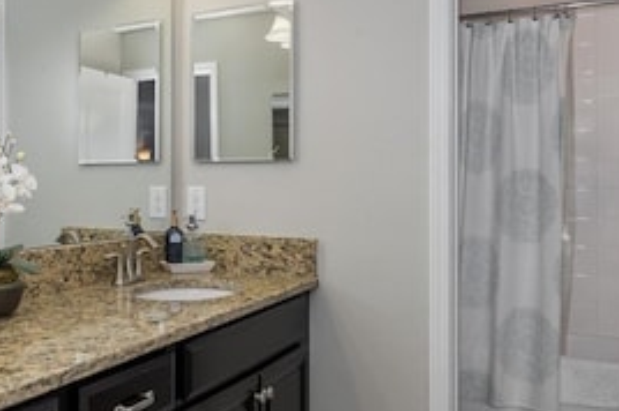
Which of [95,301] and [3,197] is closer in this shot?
[3,197]

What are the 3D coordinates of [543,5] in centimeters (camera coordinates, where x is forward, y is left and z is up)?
(348, -109, 97)

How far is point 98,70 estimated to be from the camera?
7.20 feet

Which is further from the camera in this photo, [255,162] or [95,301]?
[255,162]

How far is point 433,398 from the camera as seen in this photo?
2194mm

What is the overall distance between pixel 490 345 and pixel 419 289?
4.56 ft

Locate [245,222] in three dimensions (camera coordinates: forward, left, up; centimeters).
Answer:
(240, 24, -6)

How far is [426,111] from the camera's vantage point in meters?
2.16

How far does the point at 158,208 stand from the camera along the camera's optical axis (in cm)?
242

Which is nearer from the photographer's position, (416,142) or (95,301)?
(95,301)

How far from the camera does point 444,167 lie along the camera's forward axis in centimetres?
215

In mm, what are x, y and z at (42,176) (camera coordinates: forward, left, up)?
(1868, 800, 86)

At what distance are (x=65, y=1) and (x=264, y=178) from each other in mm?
910

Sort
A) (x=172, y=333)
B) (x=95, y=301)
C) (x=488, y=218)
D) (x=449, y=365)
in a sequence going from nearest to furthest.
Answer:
(x=172, y=333), (x=95, y=301), (x=449, y=365), (x=488, y=218)

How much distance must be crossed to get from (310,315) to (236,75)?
2.91 ft

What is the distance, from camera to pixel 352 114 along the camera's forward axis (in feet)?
7.39

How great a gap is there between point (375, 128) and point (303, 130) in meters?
0.24

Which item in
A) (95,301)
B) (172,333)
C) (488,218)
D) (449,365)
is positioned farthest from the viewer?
(488,218)

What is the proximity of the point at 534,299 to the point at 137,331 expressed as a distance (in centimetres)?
240

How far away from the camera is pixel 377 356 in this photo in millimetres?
2250

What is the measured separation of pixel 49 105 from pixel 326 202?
97 centimetres

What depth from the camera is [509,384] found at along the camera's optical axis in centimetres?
340

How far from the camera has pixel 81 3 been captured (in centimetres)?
209
